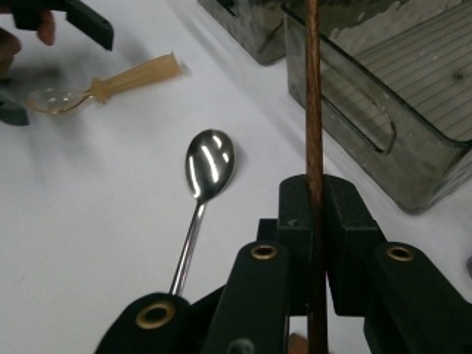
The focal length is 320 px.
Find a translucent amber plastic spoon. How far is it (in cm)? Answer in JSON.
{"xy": [50, 101], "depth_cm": 28.6}
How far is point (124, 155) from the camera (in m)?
0.252
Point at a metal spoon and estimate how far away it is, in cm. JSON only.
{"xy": [211, 148], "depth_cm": 22.7}
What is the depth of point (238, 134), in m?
0.254
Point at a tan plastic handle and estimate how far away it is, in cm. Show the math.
Pixel: (158, 70)
Endpoints: (91, 93), (176, 61)
Size in pixels = sqrt((176 - 91)^2 + (93 - 61)^2) = 91 px
Actual size: about 7.9 cm
Distance from the camera = focal length * actual size / size in pixels = 320 * 7.9 / 91 = 27.8 cm
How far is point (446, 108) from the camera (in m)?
0.253
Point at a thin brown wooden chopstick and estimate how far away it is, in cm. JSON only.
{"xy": [317, 306], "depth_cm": 8.0}
